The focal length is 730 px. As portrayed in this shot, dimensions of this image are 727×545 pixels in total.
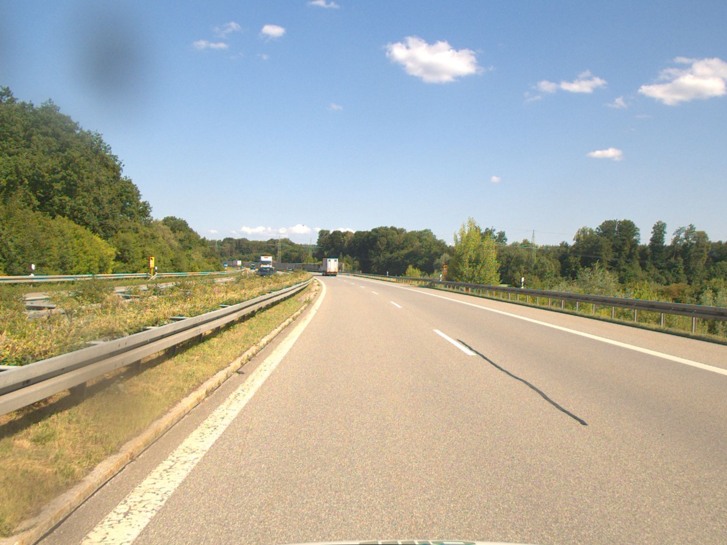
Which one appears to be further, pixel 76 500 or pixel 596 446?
pixel 596 446

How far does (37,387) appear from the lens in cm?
559

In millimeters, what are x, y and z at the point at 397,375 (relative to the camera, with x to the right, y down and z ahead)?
(503, 1458, 10887)

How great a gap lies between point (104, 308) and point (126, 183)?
2865 inches

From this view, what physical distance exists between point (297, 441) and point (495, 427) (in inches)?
76.5

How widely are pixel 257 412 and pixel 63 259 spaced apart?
145 feet

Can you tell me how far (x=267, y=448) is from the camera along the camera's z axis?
6.39 meters

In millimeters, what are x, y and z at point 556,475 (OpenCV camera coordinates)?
(1458, 1457, 5509)

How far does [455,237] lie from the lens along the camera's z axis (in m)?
69.0

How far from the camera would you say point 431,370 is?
37.3 ft

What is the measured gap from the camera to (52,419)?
19.3 ft

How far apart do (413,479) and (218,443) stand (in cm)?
195

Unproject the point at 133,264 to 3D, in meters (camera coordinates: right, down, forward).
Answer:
(-20.83, -0.70, 66.88)

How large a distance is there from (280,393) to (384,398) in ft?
4.45

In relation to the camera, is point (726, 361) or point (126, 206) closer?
point (726, 361)

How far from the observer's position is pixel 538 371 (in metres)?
11.3

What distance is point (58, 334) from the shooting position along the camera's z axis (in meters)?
7.10

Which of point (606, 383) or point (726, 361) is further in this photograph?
point (726, 361)

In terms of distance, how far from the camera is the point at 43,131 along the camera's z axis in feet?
216

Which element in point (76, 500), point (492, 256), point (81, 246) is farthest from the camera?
point (492, 256)

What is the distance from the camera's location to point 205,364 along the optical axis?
10782mm

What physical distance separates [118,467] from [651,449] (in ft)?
14.5

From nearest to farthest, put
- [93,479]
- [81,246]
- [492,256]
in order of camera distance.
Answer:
[93,479]
[81,246]
[492,256]
